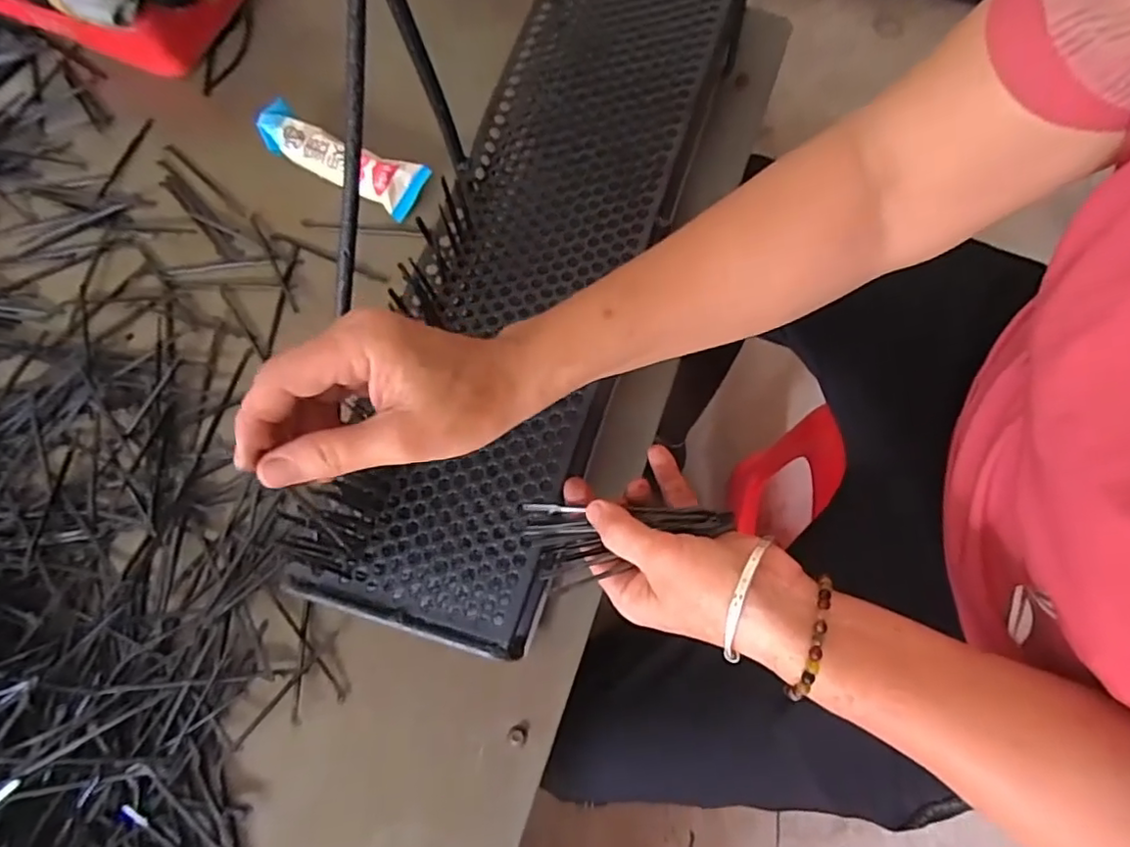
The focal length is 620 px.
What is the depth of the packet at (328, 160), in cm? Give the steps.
Edges: (259, 111), (419, 198)
Physical span ≈ 14.9 cm
Span in the image = √((419 − 259)² + (198 − 111)²) = 182 px
Distance = focal length × physical span ÷ span in the image = 620 × 14.9 ÷ 182 = 50.8 cm
